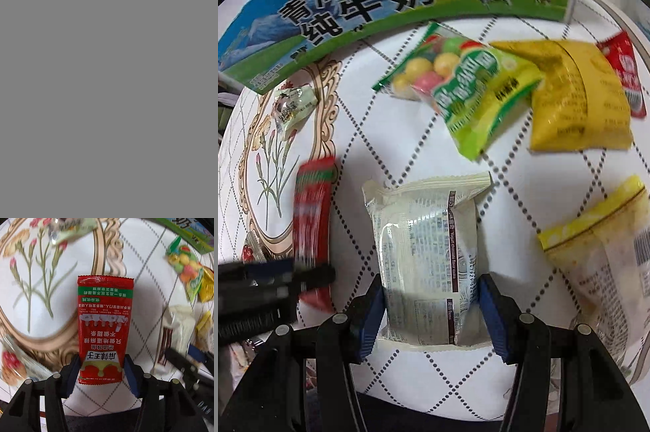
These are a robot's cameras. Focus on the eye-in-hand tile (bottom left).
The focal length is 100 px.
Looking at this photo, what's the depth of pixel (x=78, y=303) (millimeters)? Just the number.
86
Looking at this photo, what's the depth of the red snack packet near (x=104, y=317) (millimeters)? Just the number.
90
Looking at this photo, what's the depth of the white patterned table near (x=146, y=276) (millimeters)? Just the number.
97
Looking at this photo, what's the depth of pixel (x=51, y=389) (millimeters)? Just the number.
52
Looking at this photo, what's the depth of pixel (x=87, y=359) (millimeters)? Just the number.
99
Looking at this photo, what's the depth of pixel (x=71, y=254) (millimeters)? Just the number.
80
